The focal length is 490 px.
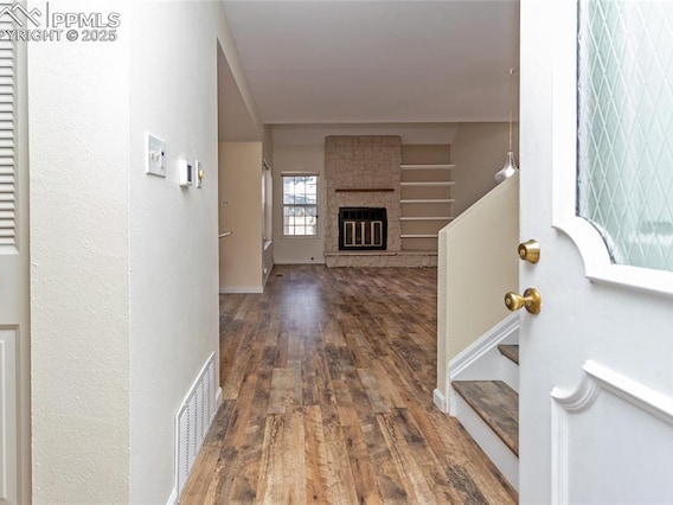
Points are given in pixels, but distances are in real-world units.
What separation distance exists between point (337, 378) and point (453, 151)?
8639mm

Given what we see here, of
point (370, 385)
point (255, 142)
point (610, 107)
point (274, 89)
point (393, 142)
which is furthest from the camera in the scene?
point (393, 142)

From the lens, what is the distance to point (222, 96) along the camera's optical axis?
13.4 ft

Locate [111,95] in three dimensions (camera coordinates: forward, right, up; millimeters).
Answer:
(1207, -540, 378)

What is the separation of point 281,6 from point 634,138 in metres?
2.64

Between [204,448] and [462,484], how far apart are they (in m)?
1.08

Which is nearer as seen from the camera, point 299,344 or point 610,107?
point 610,107

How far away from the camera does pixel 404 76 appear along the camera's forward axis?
459cm

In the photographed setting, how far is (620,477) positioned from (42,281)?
130 centimetres

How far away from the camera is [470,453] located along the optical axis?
2.07 metres

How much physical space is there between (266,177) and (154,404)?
756 cm

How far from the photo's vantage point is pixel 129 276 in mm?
1238

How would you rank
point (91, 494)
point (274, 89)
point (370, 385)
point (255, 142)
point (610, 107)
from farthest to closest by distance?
point (255, 142)
point (274, 89)
point (370, 385)
point (91, 494)
point (610, 107)

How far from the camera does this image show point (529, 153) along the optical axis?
115 centimetres

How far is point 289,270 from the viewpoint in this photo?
9.69m

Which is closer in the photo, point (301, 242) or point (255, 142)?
point (255, 142)

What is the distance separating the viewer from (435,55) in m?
3.97

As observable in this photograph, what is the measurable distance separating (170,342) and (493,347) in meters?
1.55

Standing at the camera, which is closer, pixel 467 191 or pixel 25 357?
pixel 25 357

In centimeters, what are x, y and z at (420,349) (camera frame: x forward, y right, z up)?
(378, 64, -74)

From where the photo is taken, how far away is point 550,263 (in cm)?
105

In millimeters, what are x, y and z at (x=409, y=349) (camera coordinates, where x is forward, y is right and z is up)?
(3786, 561, -742)

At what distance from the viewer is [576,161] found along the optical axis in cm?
100
